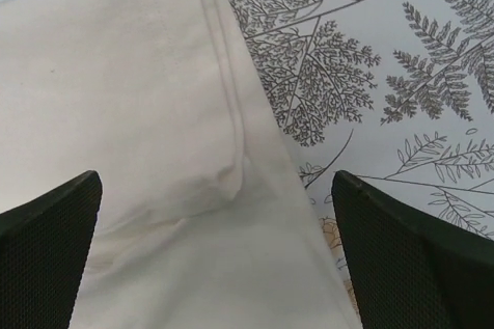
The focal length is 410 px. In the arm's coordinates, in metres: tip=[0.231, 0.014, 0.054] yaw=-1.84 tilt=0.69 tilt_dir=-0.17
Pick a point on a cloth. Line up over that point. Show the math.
Cloth: pixel (128, 81)
Going straight down, the gripper lands at: (224, 149)
Offset right in the image ≈ -0.046 m
Offset up in the image ≈ 0.032 m
Image right, in the arm's axes = (cos(yaw), sin(yaw)) = (cos(-1.84), sin(-1.84)) = (-0.266, -0.964)
Image up, in the arm's axes = (-sin(yaw), cos(yaw)) = (0.964, -0.266)
Move = offset right × image right + offset up × image up = -0.046 × (-0.266, -0.964) + 0.032 × (0.964, -0.266) = (0.043, 0.036) m
New position = tip + move = (0.231, 0.014) + (0.043, 0.036) = (0.274, 0.050) m
Distance to move = √(0.043² + 0.036²) = 0.056 m
Lined up before the move (within 0.02 m)? 0.056 ≥ 0.02, so no
